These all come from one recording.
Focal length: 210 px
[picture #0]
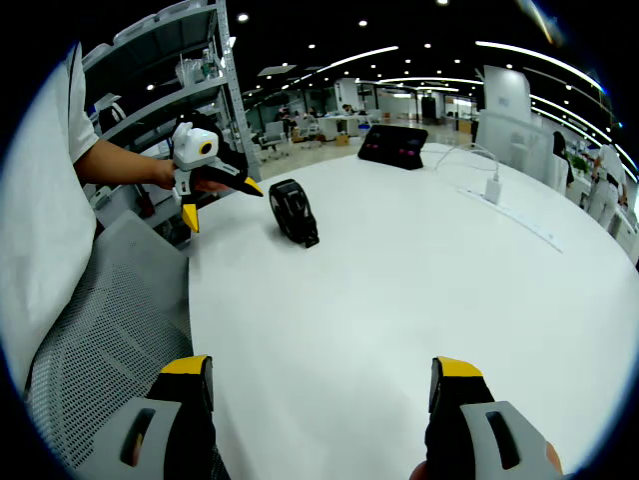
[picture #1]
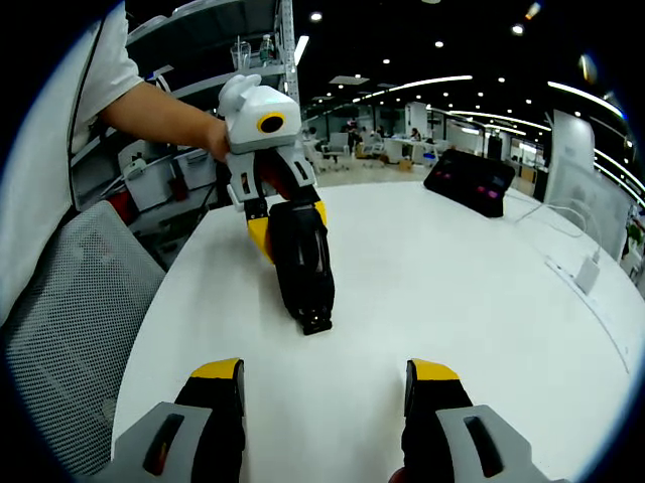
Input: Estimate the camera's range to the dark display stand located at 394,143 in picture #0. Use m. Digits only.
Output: 0.584
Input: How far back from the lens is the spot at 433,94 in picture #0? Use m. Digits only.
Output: 3.942
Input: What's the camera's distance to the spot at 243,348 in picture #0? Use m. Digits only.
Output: 0.191
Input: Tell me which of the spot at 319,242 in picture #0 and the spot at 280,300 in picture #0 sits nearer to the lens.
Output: spot at 280,300 in picture #0
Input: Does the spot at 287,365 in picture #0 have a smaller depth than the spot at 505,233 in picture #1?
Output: yep
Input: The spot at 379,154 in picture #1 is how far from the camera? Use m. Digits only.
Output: 4.451
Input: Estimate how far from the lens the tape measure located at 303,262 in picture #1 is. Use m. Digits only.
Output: 0.167
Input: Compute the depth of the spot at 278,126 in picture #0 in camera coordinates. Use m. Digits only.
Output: 4.230
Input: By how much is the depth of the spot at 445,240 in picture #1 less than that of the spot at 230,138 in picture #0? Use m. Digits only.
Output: 0.770
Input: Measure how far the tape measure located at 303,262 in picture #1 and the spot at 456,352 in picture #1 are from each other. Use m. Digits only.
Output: 0.152
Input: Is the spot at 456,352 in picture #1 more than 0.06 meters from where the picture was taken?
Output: yep
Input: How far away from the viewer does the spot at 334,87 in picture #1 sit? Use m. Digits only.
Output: 4.290
